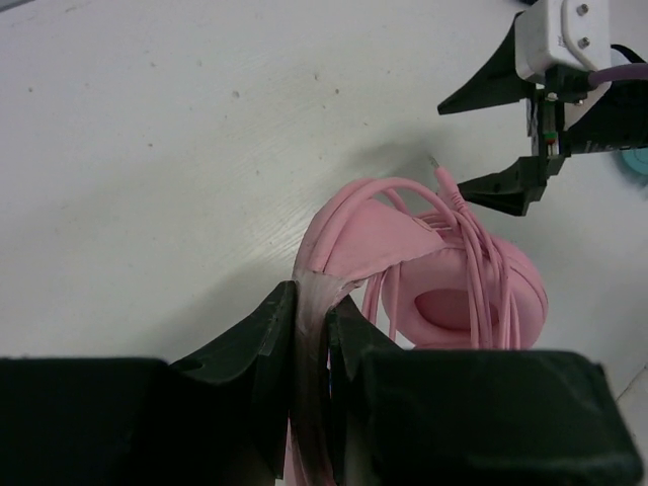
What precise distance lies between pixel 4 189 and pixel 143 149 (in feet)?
0.383

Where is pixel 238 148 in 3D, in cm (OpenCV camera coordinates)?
(-8.8, -9.9, 39.2)

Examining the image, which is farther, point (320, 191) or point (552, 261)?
point (552, 261)

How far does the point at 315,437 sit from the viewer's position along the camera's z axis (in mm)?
111

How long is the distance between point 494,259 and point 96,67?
1.263 ft

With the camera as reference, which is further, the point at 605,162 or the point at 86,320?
the point at 605,162

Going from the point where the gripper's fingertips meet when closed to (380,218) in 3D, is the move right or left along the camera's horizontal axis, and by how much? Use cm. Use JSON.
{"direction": "right", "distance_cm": 2.7}

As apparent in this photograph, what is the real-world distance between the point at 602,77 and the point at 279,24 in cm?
32.3

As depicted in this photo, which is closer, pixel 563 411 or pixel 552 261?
pixel 563 411

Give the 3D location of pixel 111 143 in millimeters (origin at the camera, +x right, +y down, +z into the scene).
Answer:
(-198, -97, 361)

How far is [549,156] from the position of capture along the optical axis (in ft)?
0.908

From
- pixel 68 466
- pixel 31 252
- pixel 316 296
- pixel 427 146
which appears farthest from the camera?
pixel 427 146

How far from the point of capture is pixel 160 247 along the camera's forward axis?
1.183 ft

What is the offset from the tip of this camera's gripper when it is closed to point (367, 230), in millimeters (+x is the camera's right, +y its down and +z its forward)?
(21, -23, 0)

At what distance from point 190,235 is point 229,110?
0.432 feet

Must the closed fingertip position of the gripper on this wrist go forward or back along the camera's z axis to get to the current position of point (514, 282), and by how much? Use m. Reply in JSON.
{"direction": "forward", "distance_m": 0.067}

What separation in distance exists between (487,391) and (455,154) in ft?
1.527

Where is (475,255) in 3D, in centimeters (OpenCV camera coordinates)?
(8.0, 0.4, 21.2)

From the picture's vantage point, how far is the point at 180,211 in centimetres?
36.9

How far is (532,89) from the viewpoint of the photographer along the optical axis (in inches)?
12.66

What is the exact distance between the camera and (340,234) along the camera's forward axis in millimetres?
144

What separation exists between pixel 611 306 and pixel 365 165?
0.362m

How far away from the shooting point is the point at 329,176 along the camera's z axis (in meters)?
0.415

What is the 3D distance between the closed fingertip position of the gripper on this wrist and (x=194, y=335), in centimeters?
24.6

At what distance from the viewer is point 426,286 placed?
8.77 inches

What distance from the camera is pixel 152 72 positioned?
37.9 cm

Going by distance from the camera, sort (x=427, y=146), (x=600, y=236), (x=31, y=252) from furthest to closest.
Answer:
1. (x=600, y=236)
2. (x=427, y=146)
3. (x=31, y=252)
